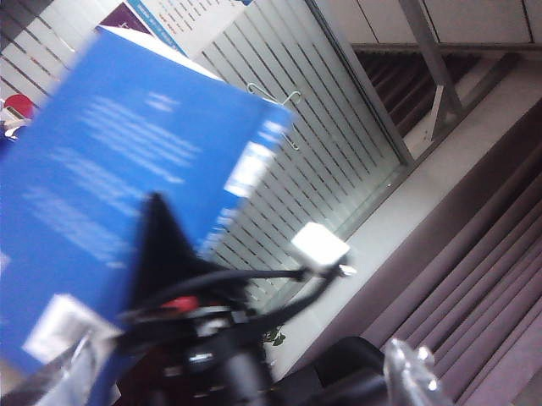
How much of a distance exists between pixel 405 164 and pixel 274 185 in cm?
73.4

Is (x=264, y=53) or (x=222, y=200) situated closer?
(x=222, y=200)

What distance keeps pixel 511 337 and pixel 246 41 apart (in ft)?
4.725

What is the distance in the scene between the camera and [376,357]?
144.3 cm

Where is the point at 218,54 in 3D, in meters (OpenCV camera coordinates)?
(-0.222, -0.562, 1.448)

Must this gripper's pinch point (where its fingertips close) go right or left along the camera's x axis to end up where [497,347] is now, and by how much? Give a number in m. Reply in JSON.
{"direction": "right", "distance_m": 0.780}

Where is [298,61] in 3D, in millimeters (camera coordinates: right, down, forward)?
(84, -591, 1592)

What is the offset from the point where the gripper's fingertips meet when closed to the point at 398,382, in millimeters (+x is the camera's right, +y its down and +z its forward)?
(37, 3, -7)

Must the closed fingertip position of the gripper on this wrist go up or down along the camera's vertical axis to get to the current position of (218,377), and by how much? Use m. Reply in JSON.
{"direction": "down", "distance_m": 0.054}

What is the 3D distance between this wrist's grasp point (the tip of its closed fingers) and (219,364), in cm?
12.2

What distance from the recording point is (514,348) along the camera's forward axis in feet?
4.323

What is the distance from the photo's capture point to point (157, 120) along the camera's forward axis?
269 mm

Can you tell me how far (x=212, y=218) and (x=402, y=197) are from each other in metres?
1.832

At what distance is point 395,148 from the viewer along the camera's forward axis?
6.440ft

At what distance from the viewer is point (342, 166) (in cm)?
188.6

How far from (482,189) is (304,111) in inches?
34.90

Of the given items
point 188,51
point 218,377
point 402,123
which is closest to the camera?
point 218,377

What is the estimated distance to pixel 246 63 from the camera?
1.504 metres

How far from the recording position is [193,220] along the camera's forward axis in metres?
0.251

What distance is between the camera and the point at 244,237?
1787mm

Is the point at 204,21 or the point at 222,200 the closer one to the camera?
the point at 222,200

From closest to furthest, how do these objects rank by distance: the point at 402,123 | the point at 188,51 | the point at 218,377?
1. the point at 218,377
2. the point at 188,51
3. the point at 402,123

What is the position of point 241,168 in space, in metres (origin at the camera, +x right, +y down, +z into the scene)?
(-0.024, -0.023, 0.249)

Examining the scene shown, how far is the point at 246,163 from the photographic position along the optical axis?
249 mm

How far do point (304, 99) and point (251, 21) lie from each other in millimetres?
382

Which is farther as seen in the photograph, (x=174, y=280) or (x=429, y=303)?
(x=429, y=303)
